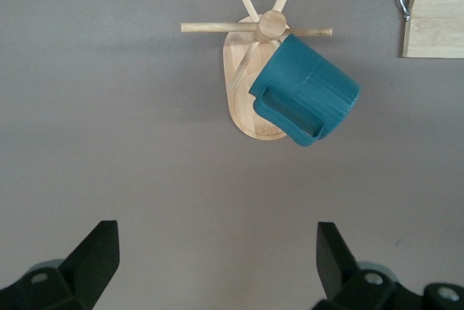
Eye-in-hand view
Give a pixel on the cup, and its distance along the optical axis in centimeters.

<305, 89>, 33.9 centimeters

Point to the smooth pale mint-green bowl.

Not found

